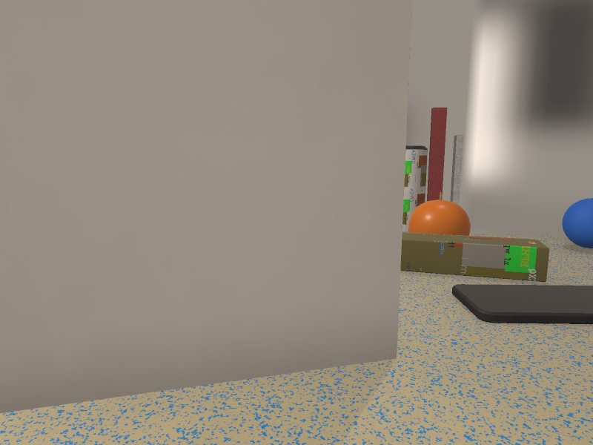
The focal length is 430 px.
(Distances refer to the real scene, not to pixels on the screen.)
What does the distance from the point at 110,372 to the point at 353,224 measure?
147mm

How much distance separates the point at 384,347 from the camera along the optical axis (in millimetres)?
261

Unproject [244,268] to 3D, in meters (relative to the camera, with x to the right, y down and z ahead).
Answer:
(-0.028, 0.024, 0.229)

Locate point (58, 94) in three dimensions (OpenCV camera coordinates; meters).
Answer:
(-0.106, -0.057, 0.194)

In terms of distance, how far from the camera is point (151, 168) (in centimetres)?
20.9

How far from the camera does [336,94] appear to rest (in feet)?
0.751

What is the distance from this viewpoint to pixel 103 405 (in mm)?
214

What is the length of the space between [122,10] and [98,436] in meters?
0.189

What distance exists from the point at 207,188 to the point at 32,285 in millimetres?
92

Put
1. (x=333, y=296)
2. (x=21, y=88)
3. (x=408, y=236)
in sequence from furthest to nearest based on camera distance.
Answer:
(x=408, y=236)
(x=333, y=296)
(x=21, y=88)

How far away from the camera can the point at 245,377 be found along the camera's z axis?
23.9 centimetres

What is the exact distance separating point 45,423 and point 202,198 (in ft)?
0.412

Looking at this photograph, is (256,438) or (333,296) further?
(333,296)

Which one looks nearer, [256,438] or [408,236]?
[256,438]

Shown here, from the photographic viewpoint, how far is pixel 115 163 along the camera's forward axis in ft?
0.670

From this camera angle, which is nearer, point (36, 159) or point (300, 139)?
point (36, 159)

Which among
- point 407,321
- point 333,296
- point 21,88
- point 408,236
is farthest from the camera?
point 408,236

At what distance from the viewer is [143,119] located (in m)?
0.205

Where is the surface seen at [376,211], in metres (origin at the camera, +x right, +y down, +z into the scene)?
(0.045, -0.006, 0.246)

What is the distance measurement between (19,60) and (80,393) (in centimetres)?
15.8

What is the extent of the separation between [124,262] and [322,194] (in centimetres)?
10.6

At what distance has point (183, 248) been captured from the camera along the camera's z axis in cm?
21.9

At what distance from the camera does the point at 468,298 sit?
13.81 inches
